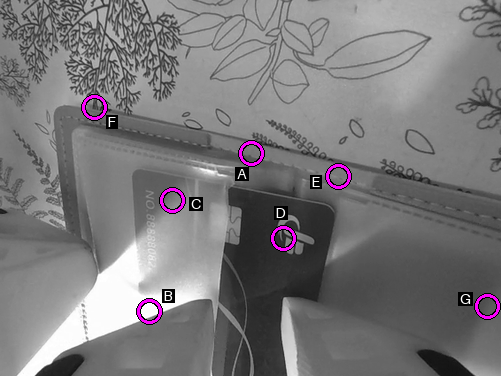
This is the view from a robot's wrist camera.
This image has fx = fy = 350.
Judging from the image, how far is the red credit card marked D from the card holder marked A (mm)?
23 mm.
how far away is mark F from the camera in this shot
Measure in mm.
113 mm.
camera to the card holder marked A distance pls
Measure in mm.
90 mm.
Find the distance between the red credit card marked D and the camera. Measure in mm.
87 mm.
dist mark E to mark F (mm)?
82 mm.
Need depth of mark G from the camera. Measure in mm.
75 mm.
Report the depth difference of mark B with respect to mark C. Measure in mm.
25 mm.
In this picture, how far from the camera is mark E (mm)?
82 mm.
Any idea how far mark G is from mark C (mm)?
82 mm.
